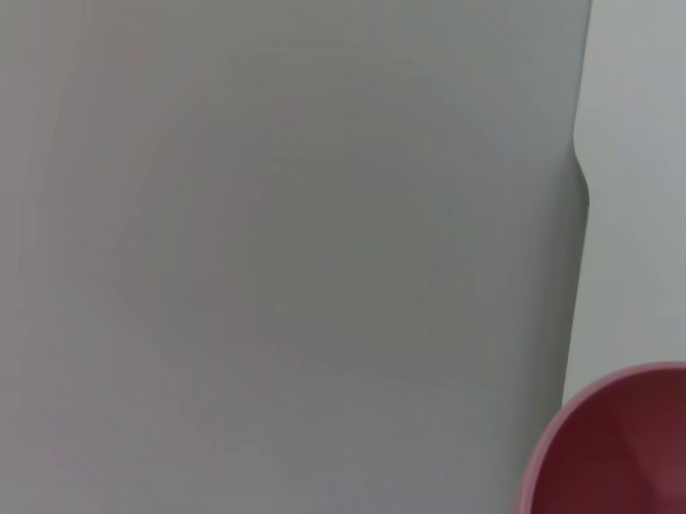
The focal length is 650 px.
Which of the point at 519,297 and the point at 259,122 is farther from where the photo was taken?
the point at 519,297

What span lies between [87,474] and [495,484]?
0.871 feet

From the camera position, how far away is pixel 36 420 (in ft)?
1.067

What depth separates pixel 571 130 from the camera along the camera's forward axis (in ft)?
1.590

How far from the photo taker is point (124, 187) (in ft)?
1.142

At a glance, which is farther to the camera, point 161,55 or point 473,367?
point 473,367

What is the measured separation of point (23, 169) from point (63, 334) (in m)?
0.085

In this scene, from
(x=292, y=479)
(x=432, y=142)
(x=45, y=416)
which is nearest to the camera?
(x=45, y=416)

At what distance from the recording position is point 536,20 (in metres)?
0.474

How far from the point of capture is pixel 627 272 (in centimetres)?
41.4

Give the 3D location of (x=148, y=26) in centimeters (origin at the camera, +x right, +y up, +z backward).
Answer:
(-10.1, 12.7, -35.6)

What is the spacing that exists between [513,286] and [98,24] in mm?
310

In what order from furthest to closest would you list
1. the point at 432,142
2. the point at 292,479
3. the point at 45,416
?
the point at 432,142 > the point at 292,479 > the point at 45,416

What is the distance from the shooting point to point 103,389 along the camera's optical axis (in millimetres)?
338

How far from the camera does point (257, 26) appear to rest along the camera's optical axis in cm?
38.2

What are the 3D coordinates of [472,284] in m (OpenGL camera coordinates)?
(0.093, -0.017, -0.444)

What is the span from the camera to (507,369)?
1.498ft

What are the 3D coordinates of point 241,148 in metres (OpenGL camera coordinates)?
(-0.054, 0.064, -0.376)

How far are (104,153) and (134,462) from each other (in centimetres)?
16.2

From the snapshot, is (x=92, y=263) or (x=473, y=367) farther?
(x=473, y=367)

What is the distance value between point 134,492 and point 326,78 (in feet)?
0.848

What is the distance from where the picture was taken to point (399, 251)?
0.417 m
